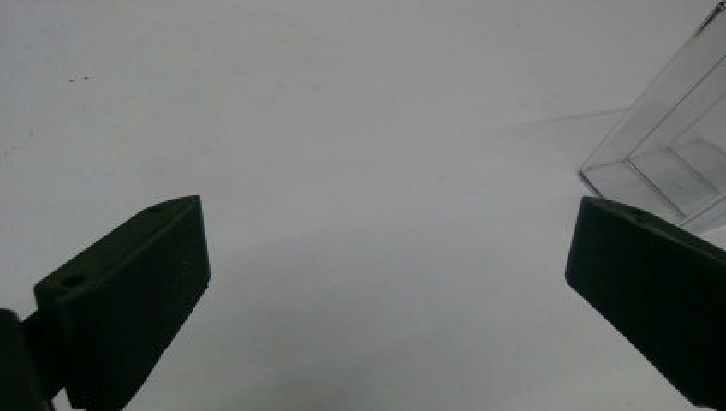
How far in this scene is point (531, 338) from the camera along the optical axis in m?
0.164

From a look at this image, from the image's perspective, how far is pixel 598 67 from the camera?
0.314 metres

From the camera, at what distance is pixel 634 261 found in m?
0.077

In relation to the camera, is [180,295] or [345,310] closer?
[180,295]

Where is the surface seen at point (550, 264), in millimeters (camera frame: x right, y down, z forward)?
(95, 30, 188)

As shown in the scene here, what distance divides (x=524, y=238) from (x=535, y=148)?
76 millimetres

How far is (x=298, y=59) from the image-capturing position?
26.8 cm

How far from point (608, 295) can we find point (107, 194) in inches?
8.10

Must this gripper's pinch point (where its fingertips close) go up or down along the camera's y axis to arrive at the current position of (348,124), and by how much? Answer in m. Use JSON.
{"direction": "up", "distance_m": 0.058}

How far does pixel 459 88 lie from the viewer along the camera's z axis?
10.64 inches

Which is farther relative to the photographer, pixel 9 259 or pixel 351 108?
pixel 351 108

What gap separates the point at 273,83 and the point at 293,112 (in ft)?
0.104

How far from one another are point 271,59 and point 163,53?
7.2 centimetres

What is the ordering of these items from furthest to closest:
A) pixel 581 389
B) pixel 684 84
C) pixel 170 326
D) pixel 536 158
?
pixel 536 158
pixel 684 84
pixel 581 389
pixel 170 326

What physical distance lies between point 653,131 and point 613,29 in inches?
8.60

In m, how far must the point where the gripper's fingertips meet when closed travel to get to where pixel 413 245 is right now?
0.074

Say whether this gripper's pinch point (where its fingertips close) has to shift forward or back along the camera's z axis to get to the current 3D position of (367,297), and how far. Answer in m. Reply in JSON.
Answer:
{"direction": "forward", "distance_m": 0.052}

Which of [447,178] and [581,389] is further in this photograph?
[447,178]

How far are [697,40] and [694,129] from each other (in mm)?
65

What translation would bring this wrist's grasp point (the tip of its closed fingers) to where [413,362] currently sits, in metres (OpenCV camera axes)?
(0.011, 0.056, 0.038)

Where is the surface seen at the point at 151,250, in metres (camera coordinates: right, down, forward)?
(-0.040, 0.009, 0.070)

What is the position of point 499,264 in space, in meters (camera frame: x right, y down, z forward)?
(0.068, 0.029, 0.185)

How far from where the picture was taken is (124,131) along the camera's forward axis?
205 mm

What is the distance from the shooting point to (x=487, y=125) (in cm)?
24.8

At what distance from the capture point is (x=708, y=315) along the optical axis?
64mm

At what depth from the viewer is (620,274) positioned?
0.081 m

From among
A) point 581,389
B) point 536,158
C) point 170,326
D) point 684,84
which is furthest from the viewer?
point 536,158
